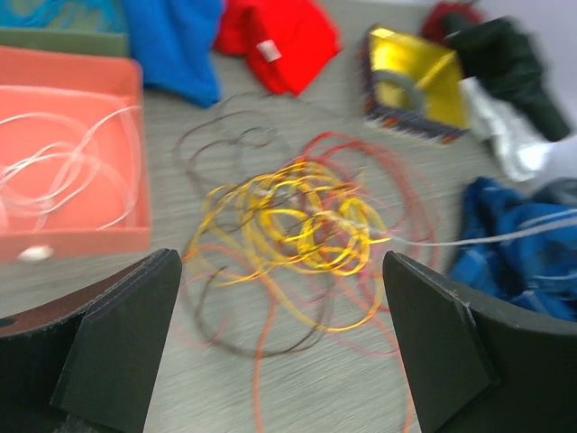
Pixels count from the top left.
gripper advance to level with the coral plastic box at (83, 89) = 28.3 cm
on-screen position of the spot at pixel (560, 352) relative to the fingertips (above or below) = Below
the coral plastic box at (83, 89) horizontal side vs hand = Left
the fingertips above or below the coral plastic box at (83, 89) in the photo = Below
